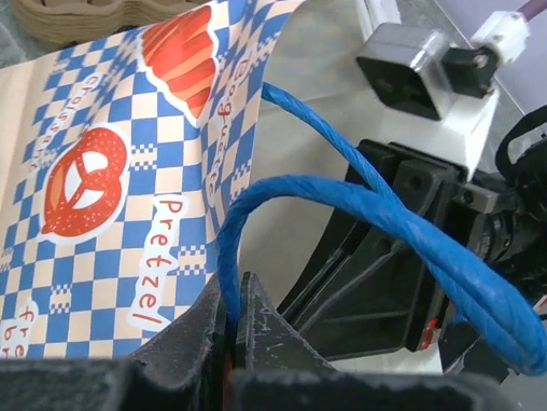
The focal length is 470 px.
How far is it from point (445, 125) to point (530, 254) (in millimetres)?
143

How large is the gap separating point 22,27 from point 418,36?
0.44 m

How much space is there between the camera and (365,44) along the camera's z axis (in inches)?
8.94

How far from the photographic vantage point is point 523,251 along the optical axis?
316mm

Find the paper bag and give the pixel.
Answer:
(74, 210)

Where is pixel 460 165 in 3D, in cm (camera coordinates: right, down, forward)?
(9.0, -1.9, 22.8)

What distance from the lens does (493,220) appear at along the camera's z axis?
25.1 centimetres

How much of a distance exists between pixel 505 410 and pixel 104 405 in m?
0.03

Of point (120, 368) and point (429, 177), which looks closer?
point (120, 368)

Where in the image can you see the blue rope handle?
(372, 203)

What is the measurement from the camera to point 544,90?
772 millimetres

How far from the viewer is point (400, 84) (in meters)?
0.22

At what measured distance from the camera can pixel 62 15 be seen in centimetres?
42.7

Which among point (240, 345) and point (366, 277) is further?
point (366, 277)

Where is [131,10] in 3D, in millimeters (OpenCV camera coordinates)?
(-141, -194, 466)

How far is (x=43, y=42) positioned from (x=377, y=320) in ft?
1.46

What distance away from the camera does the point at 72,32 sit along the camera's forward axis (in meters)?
0.45

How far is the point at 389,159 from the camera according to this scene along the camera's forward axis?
0.777ft

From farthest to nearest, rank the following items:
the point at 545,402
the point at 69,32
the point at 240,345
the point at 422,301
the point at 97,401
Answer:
the point at 545,402 → the point at 69,32 → the point at 422,301 → the point at 240,345 → the point at 97,401
